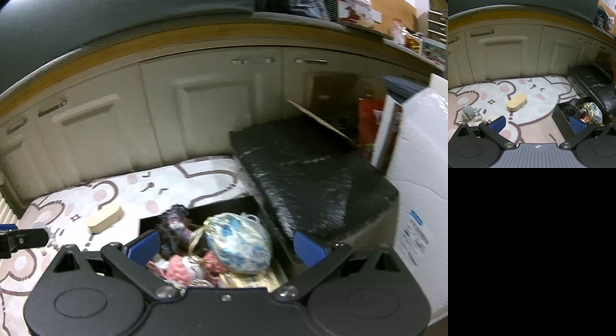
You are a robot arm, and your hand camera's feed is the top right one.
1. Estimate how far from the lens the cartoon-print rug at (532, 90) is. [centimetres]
~45.1 cm.
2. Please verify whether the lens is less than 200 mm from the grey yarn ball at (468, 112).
No.
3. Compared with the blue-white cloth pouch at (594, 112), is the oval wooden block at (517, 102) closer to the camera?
No.
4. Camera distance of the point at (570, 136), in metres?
~0.239 m.
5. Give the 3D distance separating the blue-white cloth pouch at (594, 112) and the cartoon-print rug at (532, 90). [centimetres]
~28.4 cm.
